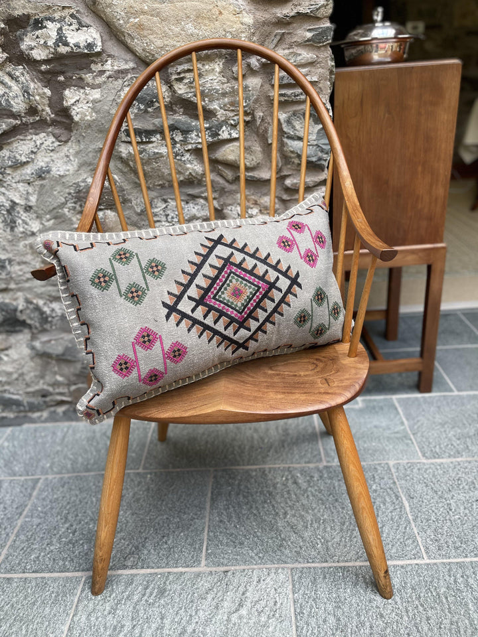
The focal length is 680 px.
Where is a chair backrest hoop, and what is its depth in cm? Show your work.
Pixel: (281, 64)
Endpoints: (119, 104), (345, 162)
Span in the image = √((345 − 119)² + (162 − 104)²) = 233 px
Physical span ≈ 45.0 cm
Distance = focal length × physical span ÷ span in the image = 680 × 45.0 ÷ 233 = 131.3 cm
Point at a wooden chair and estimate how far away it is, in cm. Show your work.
Pixel: (295, 369)
Endpoints: (219, 38), (382, 596)
Span in the image = √((382 − 219)² + (596 − 38)²) = 581 px
Physical span ≈ 102.0 cm
Distance = focal length × physical span ÷ span in the image = 680 × 102.0 ÷ 581 = 119.4 cm
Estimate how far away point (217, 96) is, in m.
1.417
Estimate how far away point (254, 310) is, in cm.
116.5
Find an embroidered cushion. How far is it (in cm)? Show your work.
Pixel: (194, 298)
Endpoints: (72, 327), (329, 269)
Span in the image = √((329 − 72)² + (327 − 269)²) = 263 px
Physical span ≈ 44.9 cm
Distance = focal length × physical span ÷ span in the image = 680 × 44.9 ÷ 263 = 116.1 cm
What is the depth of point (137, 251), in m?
1.134
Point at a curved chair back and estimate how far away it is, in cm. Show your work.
Pixel: (334, 163)
Endpoints: (127, 94), (393, 251)
Span in the image = √((393 − 127)² + (251 − 94)²) = 309 px
Physical span ≈ 59.6 cm
Distance = focal length × physical span ÷ span in the image = 680 × 59.6 ÷ 309 = 131.2 cm
